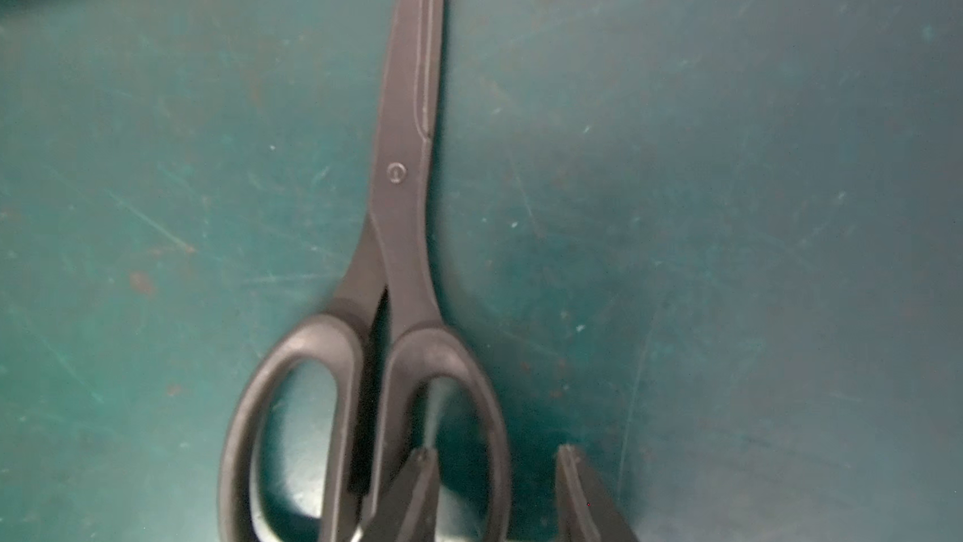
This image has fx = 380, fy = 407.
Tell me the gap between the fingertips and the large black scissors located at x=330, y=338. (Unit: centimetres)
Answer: Close to 4.9 centimetres.
